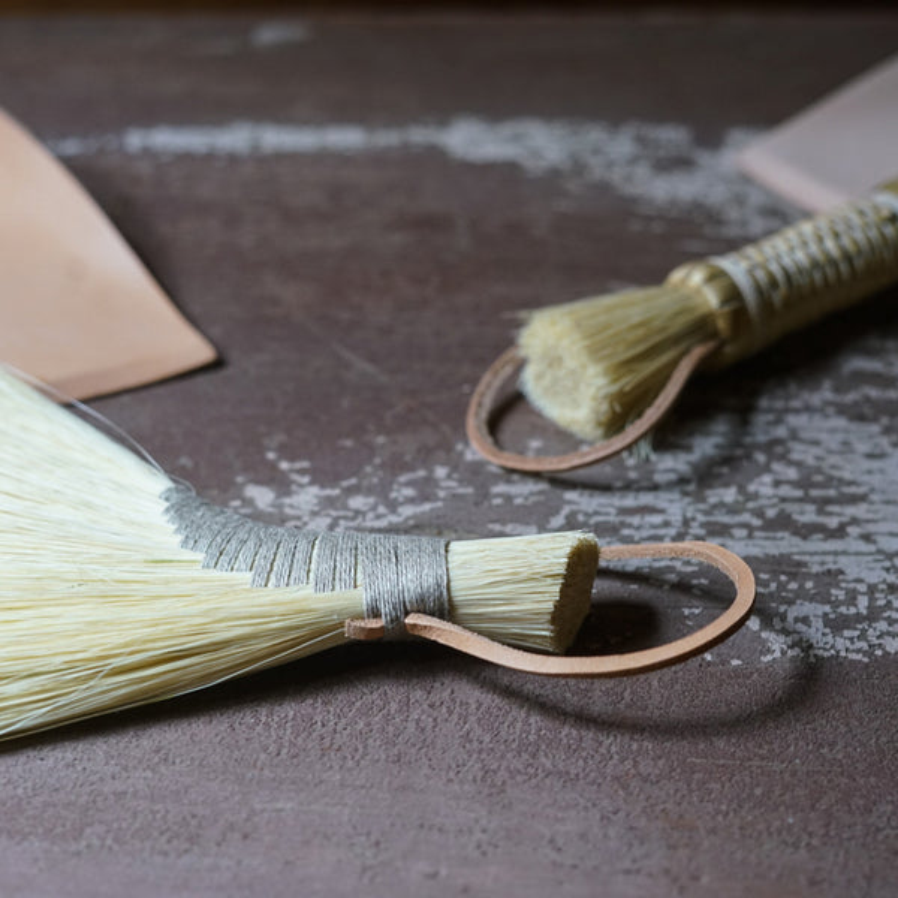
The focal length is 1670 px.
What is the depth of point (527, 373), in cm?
46.6
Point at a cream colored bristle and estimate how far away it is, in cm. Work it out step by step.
Location: (608, 355)
Edge pixels: (527, 397), (708, 306)
Size in pixels = √((708 - 527)² + (397 - 306)²) = 203 px
Physical size ≈ 5.6 cm
Distance = focal length · physical size / size in pixels = 1670 · 5.6 / 203 = 46.1 cm
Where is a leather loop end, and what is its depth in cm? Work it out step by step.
Location: (579, 457)
Edge pixels: (466, 430), (717, 349)
Size in pixels = √((717 - 466)² + (430 - 349)²) = 264 px
Physical size ≈ 7.2 cm
Distance = focal length · physical size / size in pixels = 1670 · 7.2 / 264 = 45.5 cm
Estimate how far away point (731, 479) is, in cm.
45.0
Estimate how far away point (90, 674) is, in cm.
38.3
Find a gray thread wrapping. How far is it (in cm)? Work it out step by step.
Location: (318, 557)
Edge pixels: (168, 518), (446, 590)
Size in pixels = √((446 - 168)² + (590 - 518)²) = 287 px
Physical size ≈ 6.8 cm
Distance = focal length · physical size / size in pixels = 1670 · 6.8 / 287 = 39.6 cm
